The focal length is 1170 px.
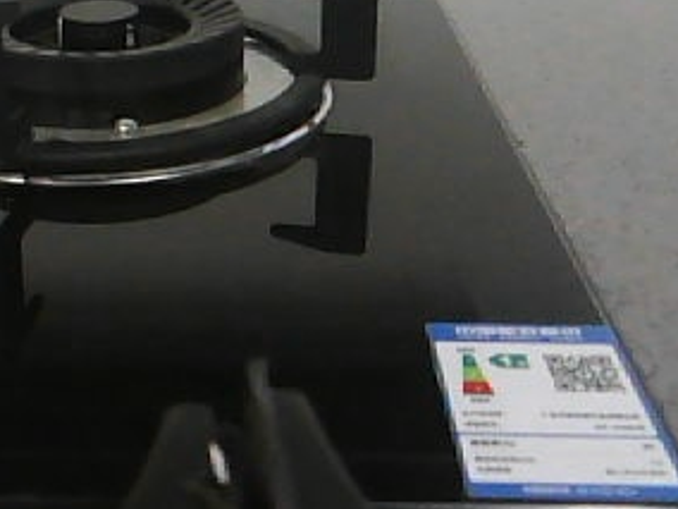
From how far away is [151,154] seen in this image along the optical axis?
14.67 inches

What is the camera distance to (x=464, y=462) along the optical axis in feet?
0.840

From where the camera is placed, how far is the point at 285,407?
0.338 ft

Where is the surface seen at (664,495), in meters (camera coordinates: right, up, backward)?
(0.065, -0.048, -0.250)

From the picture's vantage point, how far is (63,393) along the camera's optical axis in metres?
0.271

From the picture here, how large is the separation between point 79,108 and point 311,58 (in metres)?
0.102

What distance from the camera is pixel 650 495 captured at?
0.250 meters

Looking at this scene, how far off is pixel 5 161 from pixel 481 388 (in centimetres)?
17.4

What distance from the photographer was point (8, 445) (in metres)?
0.253

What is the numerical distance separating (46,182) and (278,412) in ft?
0.912

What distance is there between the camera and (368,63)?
1.435 feet

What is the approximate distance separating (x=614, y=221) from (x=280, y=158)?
0.109 metres

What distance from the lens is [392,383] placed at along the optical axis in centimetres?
28.1

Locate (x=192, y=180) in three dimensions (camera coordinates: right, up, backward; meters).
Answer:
(-0.047, 0.024, -0.377)

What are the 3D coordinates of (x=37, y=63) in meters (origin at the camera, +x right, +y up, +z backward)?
(-0.102, 0.065, -0.389)

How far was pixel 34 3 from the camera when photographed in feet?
1.476
